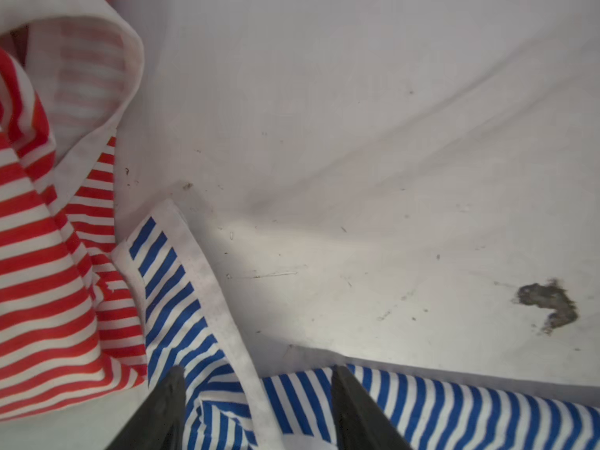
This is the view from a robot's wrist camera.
Operator: need to line up on the striped cloth at pixel 467,427, how much each way
Report lengths in inches. Reply in plain English.
Robot: Aligning the claw with the striped cloth at pixel 467,427 in the gripper's frame takes 4.4 inches to the right and 2.6 inches down.
Operator: Project the fingertip-to-striped cloth at pixel 467,427 vector onto the approach axis: how long is it in inches? Reply in plain English.
Robot: Along the tool axis, the striped cloth at pixel 467,427 sits beyond the tool tip by 0.8 inches.
